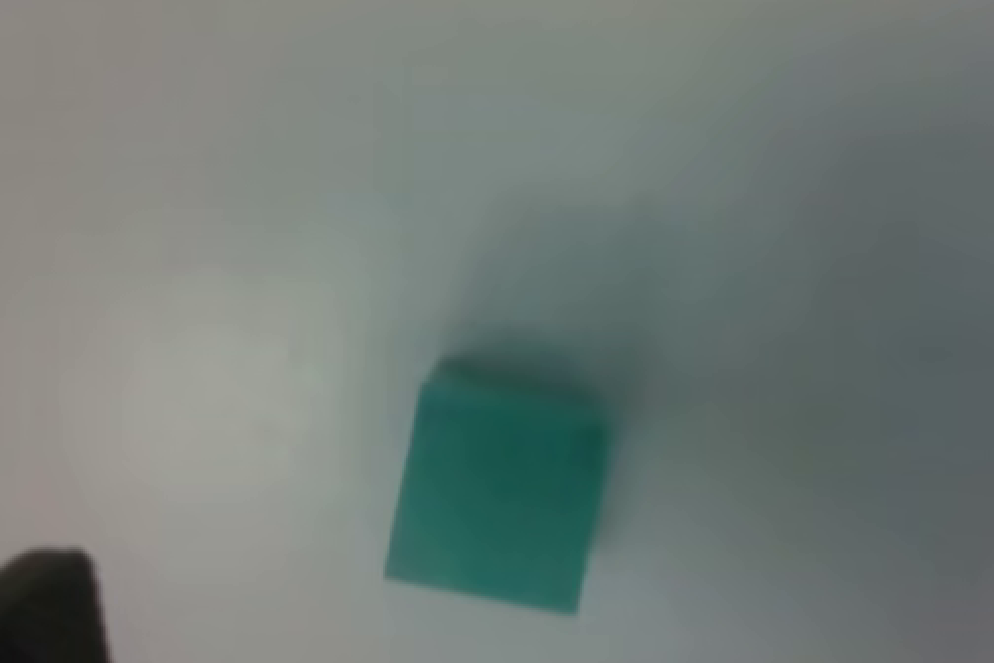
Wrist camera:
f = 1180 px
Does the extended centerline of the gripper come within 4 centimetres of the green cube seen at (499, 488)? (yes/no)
No.
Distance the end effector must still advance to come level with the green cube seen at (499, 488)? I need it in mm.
106 millimetres.
